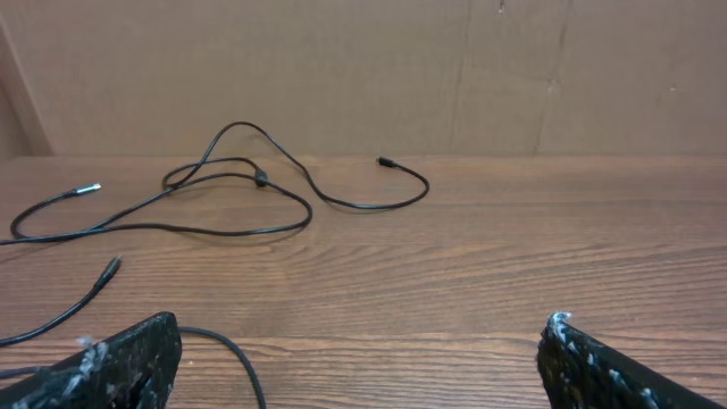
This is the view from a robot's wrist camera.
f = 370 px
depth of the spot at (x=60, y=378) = 2.4 inches.
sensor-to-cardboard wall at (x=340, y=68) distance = 22.0 inches.
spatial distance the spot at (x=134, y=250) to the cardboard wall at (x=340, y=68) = 14.5 inches.
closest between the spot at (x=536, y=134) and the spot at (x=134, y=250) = The spot at (x=134, y=250).
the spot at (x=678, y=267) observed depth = 14.7 inches.
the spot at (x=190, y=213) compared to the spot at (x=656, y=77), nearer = The spot at (x=190, y=213).
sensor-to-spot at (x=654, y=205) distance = 19.0 inches.
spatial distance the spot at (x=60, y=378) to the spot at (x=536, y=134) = 26.2 inches.
